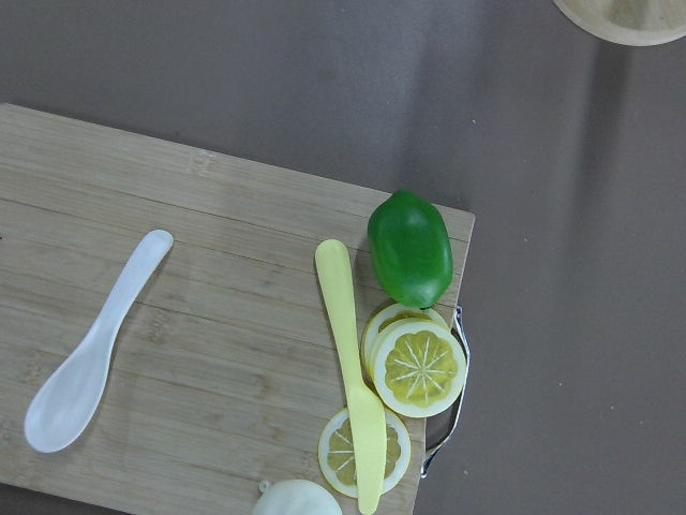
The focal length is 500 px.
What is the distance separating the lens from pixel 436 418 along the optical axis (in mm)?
334

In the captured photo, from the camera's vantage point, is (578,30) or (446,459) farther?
(578,30)

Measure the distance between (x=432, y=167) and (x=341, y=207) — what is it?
0.241 feet

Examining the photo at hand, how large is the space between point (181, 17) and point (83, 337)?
233mm

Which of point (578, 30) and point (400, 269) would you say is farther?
point (578, 30)

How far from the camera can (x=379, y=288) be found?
32.8 cm

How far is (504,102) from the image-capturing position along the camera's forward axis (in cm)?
35.7

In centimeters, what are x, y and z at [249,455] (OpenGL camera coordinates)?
(-6.1, -12.8, -31.8)

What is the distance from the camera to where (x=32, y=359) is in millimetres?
320

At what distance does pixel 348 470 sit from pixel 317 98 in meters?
0.253

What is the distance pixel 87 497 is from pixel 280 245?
20.1 cm

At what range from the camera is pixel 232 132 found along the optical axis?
350mm

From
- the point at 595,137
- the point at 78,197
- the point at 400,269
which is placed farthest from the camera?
the point at 595,137

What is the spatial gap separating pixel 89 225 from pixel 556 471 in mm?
354

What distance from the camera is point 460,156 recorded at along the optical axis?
353mm

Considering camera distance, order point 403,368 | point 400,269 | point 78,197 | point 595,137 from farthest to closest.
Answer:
point 595,137, point 78,197, point 403,368, point 400,269

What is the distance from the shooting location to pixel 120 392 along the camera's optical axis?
1.048ft

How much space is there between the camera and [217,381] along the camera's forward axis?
0.322 meters

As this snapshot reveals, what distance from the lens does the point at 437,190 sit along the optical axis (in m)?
0.350

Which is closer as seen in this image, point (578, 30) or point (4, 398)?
point (4, 398)

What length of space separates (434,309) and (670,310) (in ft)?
0.558

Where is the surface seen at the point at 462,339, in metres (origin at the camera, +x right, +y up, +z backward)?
(0.080, -0.057, -0.335)

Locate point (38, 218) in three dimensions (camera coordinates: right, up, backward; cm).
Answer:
(-20.3, 2.5, -32.7)
